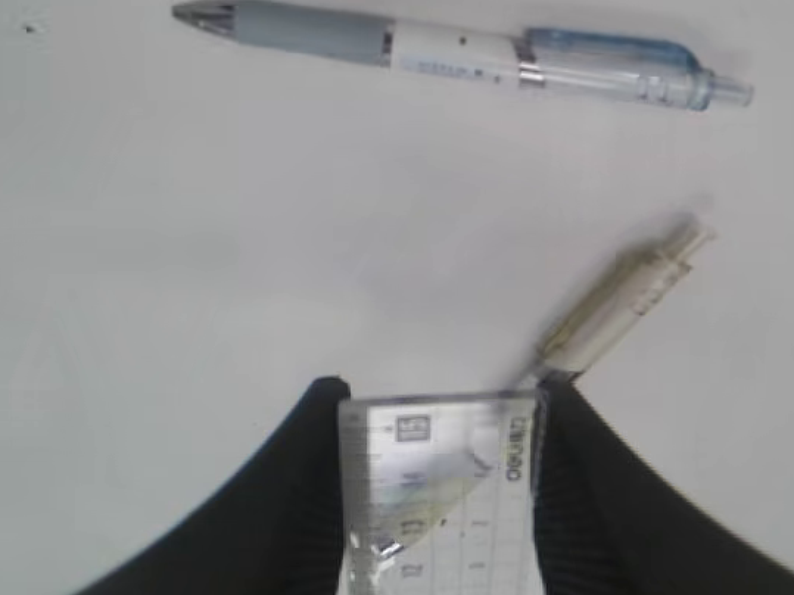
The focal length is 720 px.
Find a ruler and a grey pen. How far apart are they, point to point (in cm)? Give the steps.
Ruler: pixel (438, 470), depth ≈ 10.6 cm
Grey pen: pixel (657, 72), depth ≈ 18.5 cm
Offset across the image ≈ 9.5 cm
Depth offset = 18.5 − 10.6 = 7.9 cm
Total distance = √(offset across the image² + depth offset²) = √(9.5² + 7.9²) = 12.4 cm
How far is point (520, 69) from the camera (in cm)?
18.5
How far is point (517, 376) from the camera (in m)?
0.222
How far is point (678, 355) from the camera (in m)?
0.221
